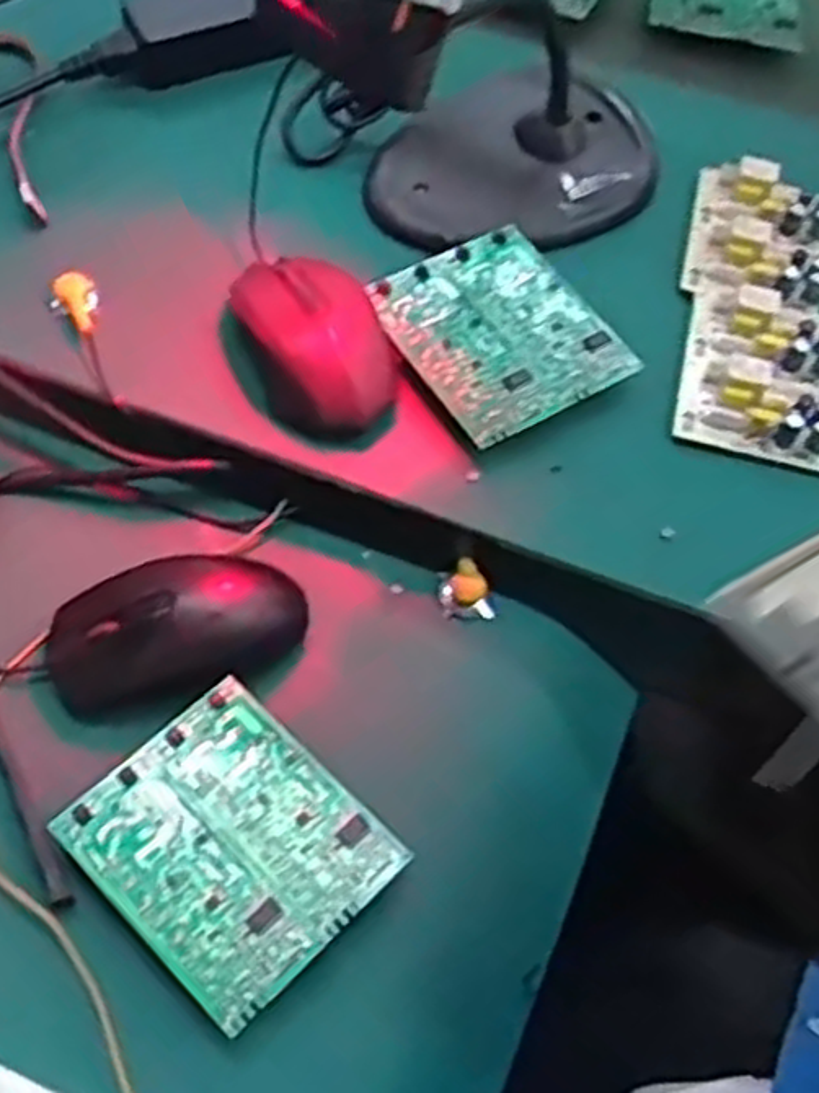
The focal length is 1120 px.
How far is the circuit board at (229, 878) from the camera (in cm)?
45.7
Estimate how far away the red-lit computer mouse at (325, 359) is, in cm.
54.6
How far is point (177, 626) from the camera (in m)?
0.485
